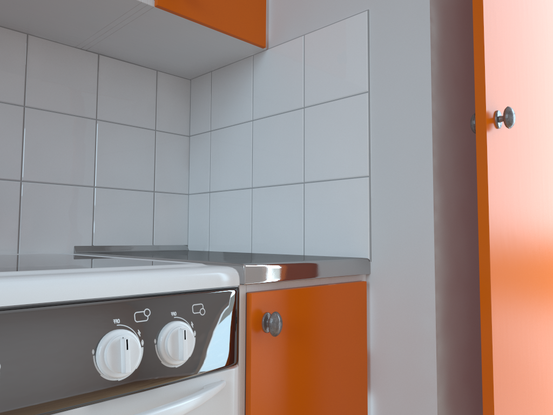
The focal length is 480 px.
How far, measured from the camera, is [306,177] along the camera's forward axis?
116 centimetres

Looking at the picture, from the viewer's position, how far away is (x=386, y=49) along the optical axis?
1028 millimetres

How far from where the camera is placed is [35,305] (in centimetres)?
56

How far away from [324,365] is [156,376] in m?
0.38

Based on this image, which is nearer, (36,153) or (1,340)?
(1,340)

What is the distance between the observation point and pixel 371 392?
39.7 inches

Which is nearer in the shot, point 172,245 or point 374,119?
point 374,119

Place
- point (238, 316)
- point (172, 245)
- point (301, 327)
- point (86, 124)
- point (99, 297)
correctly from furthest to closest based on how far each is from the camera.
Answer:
point (172, 245), point (86, 124), point (301, 327), point (238, 316), point (99, 297)

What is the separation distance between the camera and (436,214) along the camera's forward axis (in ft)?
3.08

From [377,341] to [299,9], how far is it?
823 mm

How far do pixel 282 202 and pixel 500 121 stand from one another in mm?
537

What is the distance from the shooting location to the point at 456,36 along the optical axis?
104 cm

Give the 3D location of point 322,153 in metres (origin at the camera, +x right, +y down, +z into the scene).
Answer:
(0.14, -0.11, 1.13)

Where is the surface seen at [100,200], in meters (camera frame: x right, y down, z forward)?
(-0.44, 0.00, 1.31)

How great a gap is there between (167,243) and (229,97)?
48cm

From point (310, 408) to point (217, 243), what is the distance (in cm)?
62

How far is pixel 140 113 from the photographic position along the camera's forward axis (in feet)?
4.64

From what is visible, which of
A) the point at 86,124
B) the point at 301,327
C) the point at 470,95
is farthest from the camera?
the point at 86,124

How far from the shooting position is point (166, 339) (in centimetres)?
64

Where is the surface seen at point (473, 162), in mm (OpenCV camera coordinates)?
(476, -89, 1077)

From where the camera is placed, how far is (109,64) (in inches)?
53.3

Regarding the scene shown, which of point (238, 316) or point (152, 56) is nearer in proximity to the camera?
point (238, 316)

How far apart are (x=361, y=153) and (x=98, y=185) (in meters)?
0.72
